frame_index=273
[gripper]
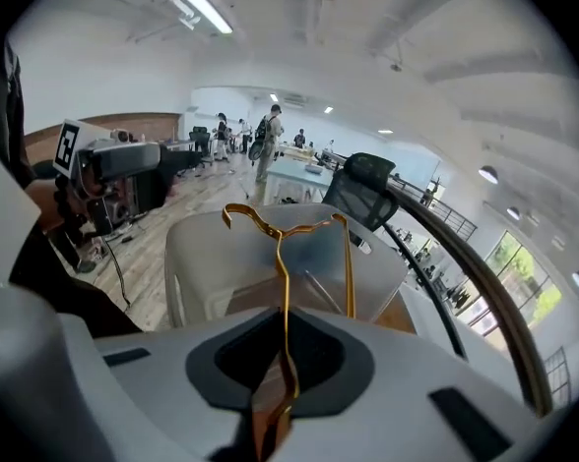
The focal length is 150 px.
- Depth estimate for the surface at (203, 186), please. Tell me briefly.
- Close to 2.46 m.
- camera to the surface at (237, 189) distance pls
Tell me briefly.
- Somewhere near 2.70 m.
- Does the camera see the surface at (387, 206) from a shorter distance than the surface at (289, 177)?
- Yes
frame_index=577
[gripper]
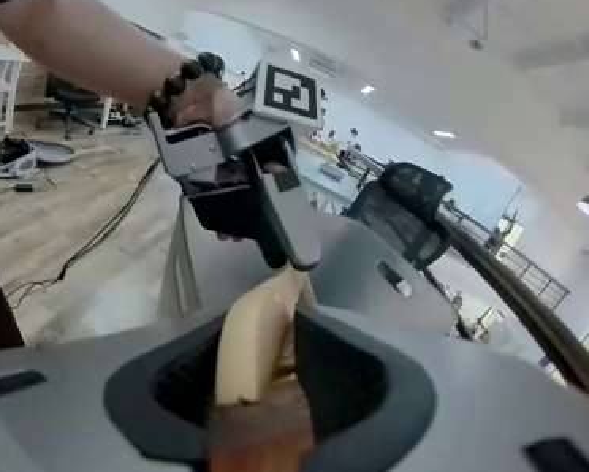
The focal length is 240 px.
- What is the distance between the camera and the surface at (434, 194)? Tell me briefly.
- Estimated at 0.79 m.
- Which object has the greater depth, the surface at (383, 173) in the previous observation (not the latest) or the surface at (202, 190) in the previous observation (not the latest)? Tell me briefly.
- My answer is the surface at (202, 190) in the previous observation (not the latest).
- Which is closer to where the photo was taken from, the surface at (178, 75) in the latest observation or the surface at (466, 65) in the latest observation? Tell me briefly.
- The surface at (178, 75) in the latest observation is closer.
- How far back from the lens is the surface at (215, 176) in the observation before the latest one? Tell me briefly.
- Roughly 2.96 m.
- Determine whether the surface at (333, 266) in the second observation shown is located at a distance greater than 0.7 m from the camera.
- No
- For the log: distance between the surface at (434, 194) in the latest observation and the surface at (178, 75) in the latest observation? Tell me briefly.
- approx 0.87 m
